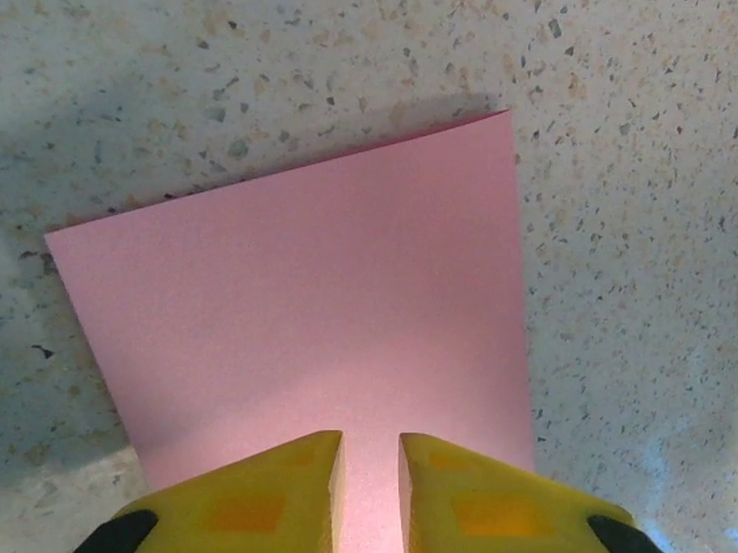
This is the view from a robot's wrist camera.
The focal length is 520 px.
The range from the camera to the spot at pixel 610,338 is 17 centimeters.
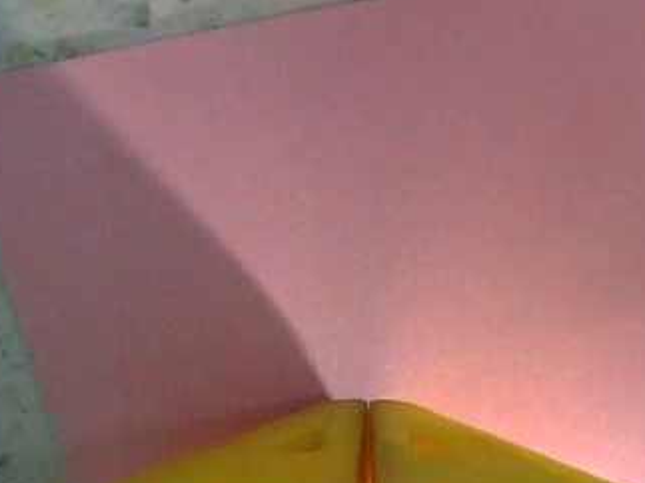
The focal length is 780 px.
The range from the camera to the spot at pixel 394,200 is 9 centimeters.
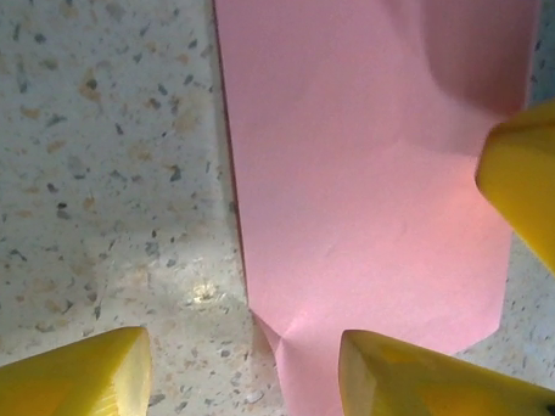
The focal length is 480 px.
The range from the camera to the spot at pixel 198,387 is 13 centimeters.
